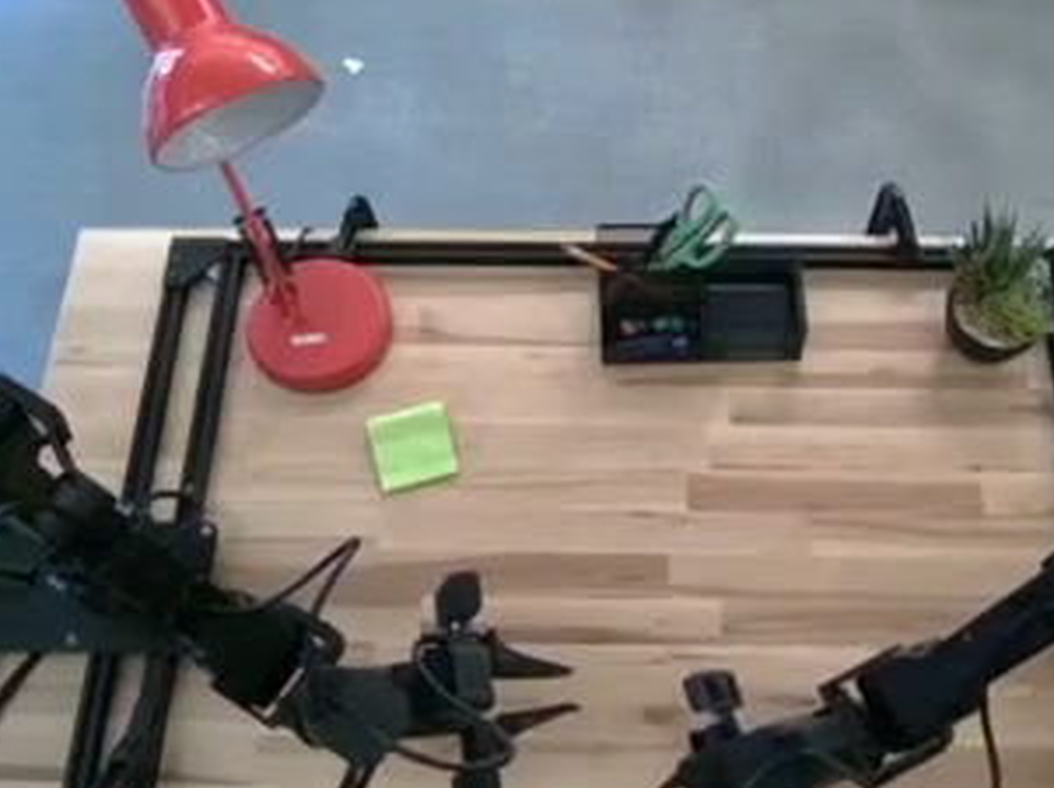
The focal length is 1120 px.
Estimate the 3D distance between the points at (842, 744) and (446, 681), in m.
0.283
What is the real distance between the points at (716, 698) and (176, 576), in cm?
43.0
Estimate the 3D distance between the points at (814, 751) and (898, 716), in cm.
7.6
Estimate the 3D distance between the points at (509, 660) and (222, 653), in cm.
21.5
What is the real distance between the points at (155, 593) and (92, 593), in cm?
19.4
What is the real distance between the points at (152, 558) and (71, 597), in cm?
21.7
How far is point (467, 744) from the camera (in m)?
0.842
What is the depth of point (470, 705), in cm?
77.9
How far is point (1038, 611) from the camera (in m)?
0.702
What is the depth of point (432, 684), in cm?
80.8
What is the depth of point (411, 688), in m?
0.822
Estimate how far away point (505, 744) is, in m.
0.835
